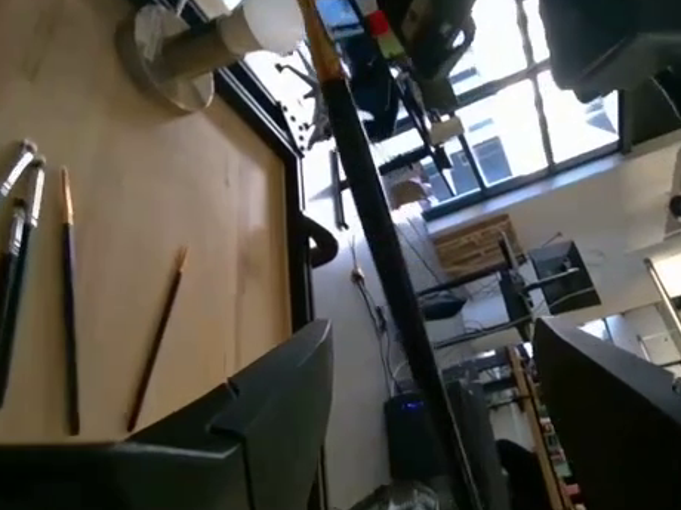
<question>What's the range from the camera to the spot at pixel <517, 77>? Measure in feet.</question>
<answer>13.5 ft</answer>
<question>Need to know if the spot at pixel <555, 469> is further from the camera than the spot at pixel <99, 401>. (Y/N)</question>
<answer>Y</answer>
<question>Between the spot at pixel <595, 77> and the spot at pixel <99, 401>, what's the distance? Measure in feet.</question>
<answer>1.0 ft</answer>
